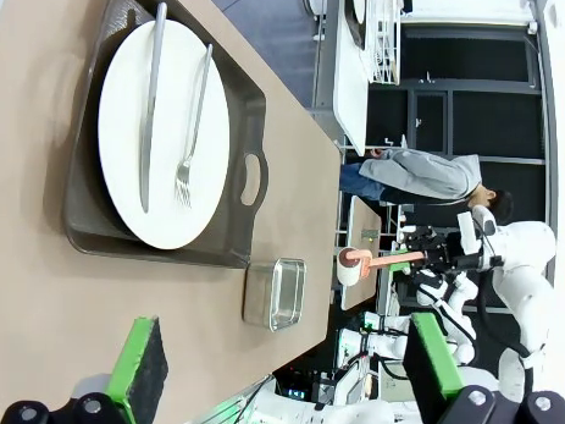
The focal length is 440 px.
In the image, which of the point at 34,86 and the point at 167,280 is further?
the point at 167,280

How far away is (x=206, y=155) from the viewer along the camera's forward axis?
0.555 metres

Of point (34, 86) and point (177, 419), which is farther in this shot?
point (177, 419)

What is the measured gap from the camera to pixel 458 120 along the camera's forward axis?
4257mm

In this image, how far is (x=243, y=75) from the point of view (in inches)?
24.87

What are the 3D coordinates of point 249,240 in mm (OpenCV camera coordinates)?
(-51, 44, 691)

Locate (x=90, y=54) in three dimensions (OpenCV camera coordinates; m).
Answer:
(-0.180, -0.147, 0.372)

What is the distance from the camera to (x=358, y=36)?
65.21 inches

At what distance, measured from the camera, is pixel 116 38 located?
15.80 inches

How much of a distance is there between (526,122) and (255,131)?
13.793 ft

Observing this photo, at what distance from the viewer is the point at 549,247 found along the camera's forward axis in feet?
2.589

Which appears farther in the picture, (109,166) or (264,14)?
(264,14)

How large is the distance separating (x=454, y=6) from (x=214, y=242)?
4531 mm

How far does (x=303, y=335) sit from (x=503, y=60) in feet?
13.919

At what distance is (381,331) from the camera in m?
2.378

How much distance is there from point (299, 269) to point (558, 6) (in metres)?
4.264

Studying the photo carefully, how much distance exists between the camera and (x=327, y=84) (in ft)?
4.899

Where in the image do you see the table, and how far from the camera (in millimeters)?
(25,210), 317 millimeters
